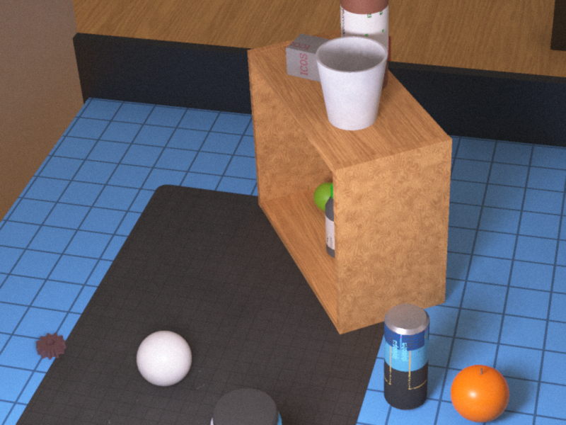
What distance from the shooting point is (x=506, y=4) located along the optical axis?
151.00 inches

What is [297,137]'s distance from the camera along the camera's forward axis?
1.78 meters

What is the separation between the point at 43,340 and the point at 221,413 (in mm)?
367

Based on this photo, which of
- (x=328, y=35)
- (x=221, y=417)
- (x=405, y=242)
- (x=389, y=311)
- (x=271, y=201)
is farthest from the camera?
(x=271, y=201)

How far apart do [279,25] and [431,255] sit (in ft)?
7.58

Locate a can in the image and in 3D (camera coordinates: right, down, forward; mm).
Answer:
[406,356], at (145, 169, 1436)

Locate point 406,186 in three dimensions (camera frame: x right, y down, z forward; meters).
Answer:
(0.151, -0.032, 1.504)

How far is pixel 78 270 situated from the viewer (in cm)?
173.9

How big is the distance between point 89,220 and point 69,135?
24.0 centimetres

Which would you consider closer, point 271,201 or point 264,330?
point 264,330

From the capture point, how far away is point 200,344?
5.267 feet

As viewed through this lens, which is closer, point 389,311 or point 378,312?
point 389,311

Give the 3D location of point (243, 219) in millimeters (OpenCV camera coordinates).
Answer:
(-59, 10, 1814)

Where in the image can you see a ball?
(164, 358)

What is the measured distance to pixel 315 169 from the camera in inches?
72.09

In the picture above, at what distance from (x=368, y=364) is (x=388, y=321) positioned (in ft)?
0.49

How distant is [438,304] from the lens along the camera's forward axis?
1.65m

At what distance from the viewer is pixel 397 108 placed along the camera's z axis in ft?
5.08

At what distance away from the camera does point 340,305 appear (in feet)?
5.18
